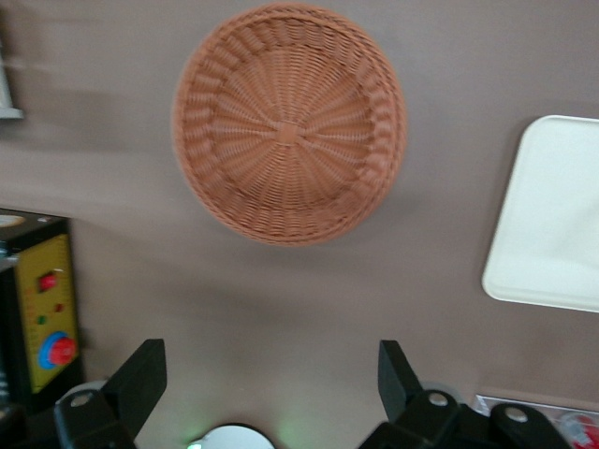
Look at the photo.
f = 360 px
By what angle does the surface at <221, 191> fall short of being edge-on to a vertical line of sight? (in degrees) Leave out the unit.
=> 36
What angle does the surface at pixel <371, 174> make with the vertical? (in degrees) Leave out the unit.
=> 32
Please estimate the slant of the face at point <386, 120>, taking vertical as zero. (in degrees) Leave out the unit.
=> 28
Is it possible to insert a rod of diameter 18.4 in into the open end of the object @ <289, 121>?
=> No.
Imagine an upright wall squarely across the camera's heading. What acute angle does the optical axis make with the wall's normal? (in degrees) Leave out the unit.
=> 73
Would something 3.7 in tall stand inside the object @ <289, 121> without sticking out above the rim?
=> No.
